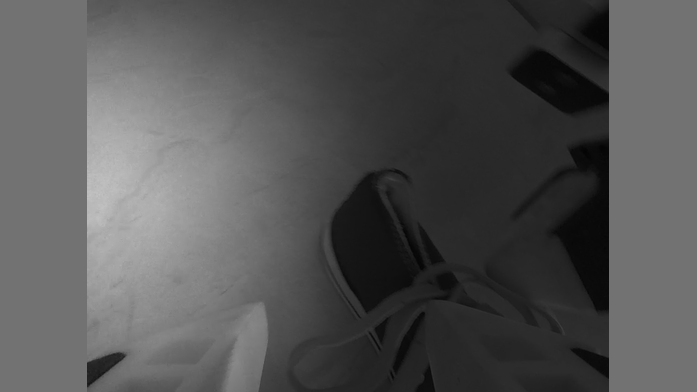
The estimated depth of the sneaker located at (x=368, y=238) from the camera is 17.1 cm.
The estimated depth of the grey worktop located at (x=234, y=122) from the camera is 23.6 cm.
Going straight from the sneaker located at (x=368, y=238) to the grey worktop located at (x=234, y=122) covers 13.8 cm.
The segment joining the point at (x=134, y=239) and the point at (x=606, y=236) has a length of 22.4 cm.
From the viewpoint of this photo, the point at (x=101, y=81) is 21.4 cm away.
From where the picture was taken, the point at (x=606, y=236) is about 12.1 cm away.
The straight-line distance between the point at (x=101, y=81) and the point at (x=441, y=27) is 38.5 cm.
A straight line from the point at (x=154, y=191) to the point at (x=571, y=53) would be 22.4 cm long.
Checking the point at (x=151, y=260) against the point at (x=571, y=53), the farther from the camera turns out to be the point at (x=151, y=260).
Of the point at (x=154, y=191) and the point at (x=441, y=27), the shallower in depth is the point at (x=154, y=191).
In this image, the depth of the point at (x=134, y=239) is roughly 17.7 cm.
